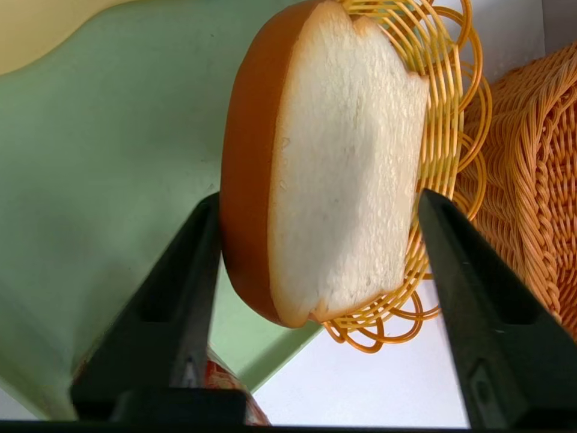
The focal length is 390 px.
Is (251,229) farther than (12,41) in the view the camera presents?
No

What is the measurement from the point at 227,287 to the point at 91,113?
10.5 cm

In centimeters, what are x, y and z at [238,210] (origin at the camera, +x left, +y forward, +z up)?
(1.3, 10.3, 0.1)

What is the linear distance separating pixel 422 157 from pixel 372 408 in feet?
0.653

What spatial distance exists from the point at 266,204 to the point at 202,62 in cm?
10.6

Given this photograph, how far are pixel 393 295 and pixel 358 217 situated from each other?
90 mm

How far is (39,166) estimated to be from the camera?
0.149 meters

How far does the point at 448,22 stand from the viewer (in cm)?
24.5

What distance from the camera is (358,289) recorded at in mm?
155

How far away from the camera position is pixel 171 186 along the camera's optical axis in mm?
179

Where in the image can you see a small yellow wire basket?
(441, 120)

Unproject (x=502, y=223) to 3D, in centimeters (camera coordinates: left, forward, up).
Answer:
(-13.2, 24.0, -0.4)

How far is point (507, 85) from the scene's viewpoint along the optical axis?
0.270m

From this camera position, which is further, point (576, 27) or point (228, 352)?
point (576, 27)

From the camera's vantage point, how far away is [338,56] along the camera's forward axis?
11.8cm

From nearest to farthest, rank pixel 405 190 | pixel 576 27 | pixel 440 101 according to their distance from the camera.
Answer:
pixel 405 190 < pixel 440 101 < pixel 576 27

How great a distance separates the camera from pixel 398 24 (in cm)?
19.7

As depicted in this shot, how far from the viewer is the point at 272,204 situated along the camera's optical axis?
0.100 m
